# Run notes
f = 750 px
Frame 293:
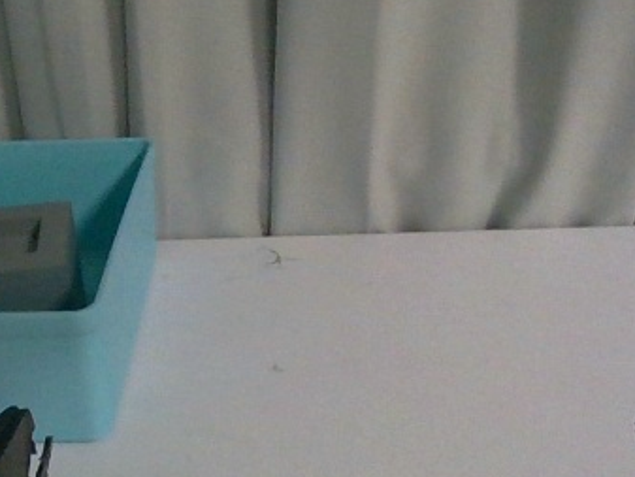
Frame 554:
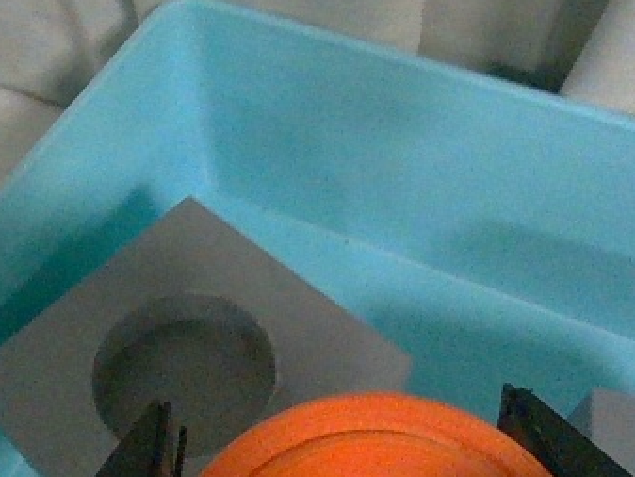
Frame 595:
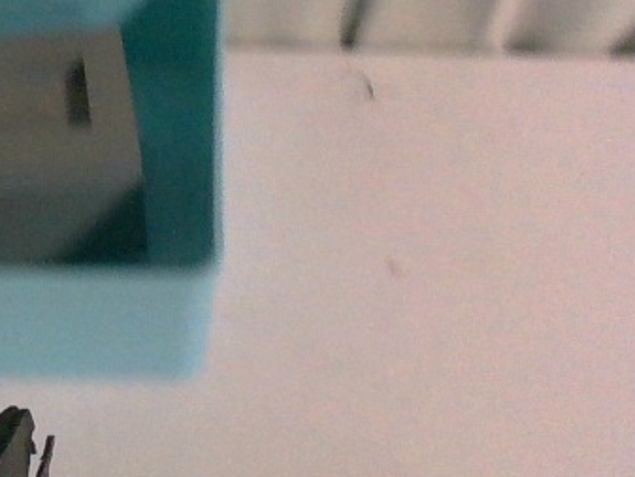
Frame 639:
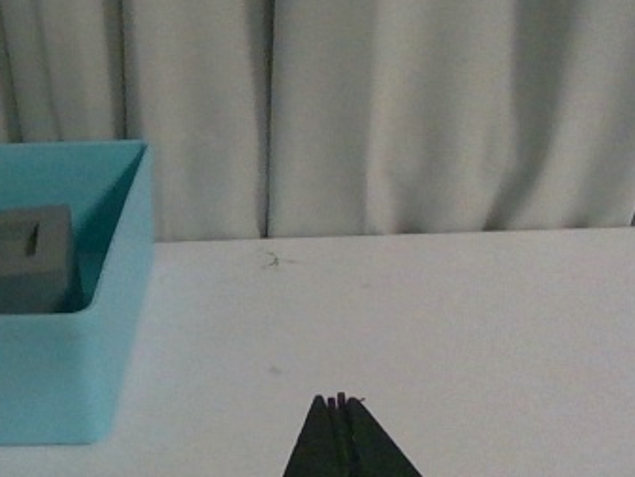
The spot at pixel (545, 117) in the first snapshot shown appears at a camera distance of 64.2 centimeters.
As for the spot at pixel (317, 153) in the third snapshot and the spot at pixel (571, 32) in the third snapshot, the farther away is the spot at pixel (571, 32) in the third snapshot.
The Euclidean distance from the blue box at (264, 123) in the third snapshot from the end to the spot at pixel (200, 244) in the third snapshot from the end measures 8.8 centimeters.
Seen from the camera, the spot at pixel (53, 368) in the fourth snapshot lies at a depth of 41.2 centimeters.
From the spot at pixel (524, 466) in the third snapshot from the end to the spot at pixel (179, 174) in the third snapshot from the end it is 25.1 centimeters.
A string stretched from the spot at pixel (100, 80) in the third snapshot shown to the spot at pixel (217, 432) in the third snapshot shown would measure 18.2 centimeters.
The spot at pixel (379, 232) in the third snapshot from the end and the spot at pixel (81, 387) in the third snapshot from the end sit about 15.8 centimeters from each other.
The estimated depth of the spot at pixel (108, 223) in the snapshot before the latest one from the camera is 36.4 centimeters.
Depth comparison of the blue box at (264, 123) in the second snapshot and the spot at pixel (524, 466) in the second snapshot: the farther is the blue box at (264, 123) in the second snapshot.
